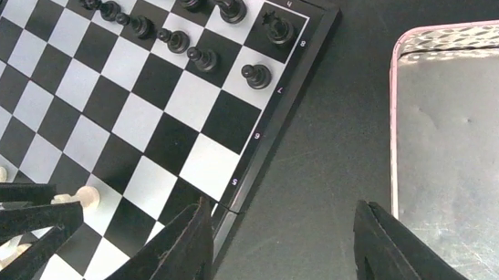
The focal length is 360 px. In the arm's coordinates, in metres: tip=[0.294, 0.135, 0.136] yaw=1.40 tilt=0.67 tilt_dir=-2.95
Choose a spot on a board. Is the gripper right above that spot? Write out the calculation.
Board: pixel (150, 116)
Where the gripper would land: (339, 188)
Error right in the picture ≈ -0.125 m
Error up in the picture ≈ 0.046 m
Picture right, in the arm's axes = (cos(yaw), sin(yaw)) = (cos(1.40), sin(1.40)) = (0.170, 0.985)
Picture up, in the arm's axes = (-sin(yaw), cos(yaw)) = (-0.985, 0.170)
Move = error right × picture right + error up × picture up = -0.125 × (0.170, 0.985) + 0.046 × (-0.985, 0.170) = (-0.067, -0.115) m
New position = tip + move = (0.294, 0.135) + (-0.067, -0.115) = (0.227, 0.020) m
Length of the move = √((-0.067)² + (-0.115)²) = 0.133 m
Lined up (within 0.02 m)? 0.133 ≥ 0.02, so no
